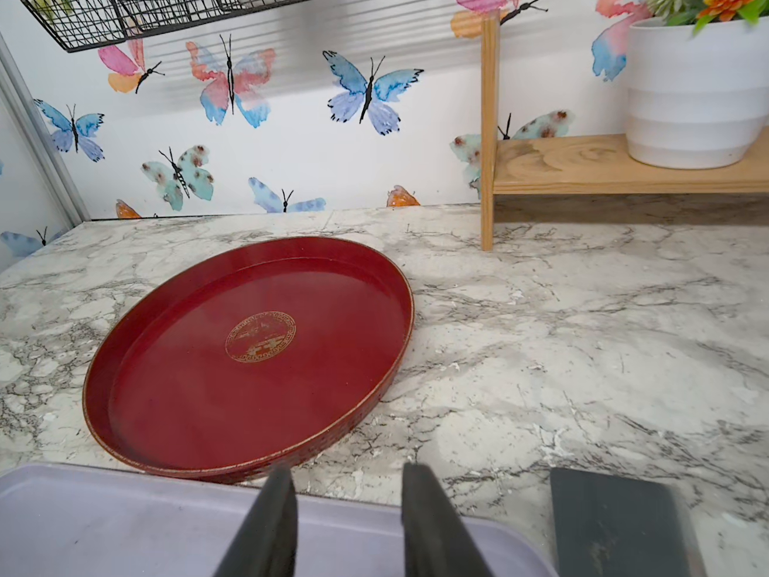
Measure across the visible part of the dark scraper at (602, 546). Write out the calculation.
True size ~ 6.5 cm
Edges: (555, 550), (689, 540)
Apparent size = sqrt((689 - 555)**2 + (550 - 540)**2) = 134 px
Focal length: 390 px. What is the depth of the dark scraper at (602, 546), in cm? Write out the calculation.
Distance from the camera = focal length * true size / apparent size = 390 * 6.5 / 134 = 18.9 cm
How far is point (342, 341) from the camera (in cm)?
36.2
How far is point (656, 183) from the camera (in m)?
0.36
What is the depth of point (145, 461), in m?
0.29
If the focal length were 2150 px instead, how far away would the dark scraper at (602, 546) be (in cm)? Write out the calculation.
Distance from the camera = focal length * true size / apparent size = 2150 * 6.5 / 134 = 104.3 cm
